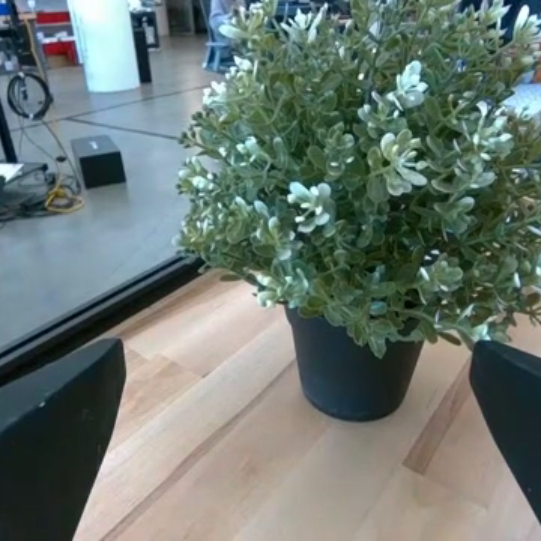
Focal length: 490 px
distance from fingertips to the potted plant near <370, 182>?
3.7 in
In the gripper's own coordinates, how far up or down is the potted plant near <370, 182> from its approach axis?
1.0 in up
